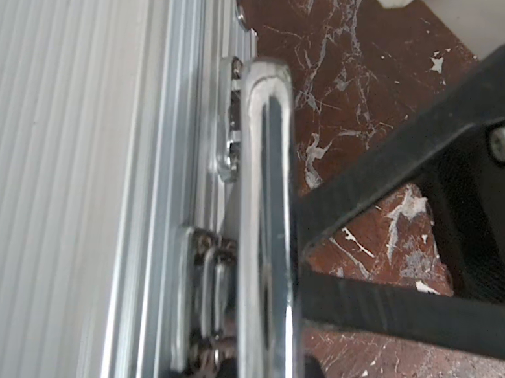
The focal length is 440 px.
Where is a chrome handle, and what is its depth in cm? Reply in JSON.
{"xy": [270, 312], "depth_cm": 7.3}
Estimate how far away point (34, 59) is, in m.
0.112
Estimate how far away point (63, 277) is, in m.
0.085
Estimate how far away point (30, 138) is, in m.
0.103
